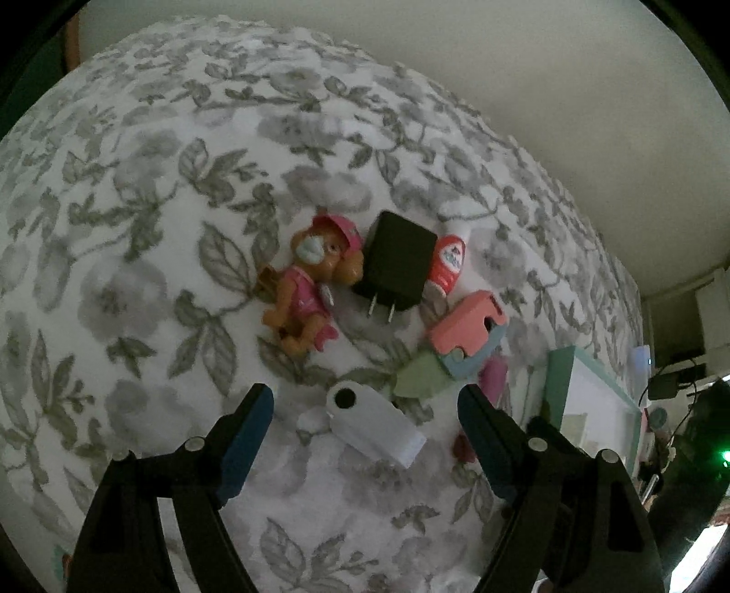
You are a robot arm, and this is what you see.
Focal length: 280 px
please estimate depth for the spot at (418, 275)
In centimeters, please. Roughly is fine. Roughly 17 cm.
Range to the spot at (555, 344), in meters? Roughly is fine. Roughly 0.24 m from the viewpoint.
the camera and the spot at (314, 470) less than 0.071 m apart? nope
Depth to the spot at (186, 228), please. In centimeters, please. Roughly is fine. The spot at (186, 228) sits about 15 cm away.
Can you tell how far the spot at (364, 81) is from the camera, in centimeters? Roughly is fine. Its depth is about 26 cm.
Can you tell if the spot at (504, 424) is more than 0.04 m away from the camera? yep
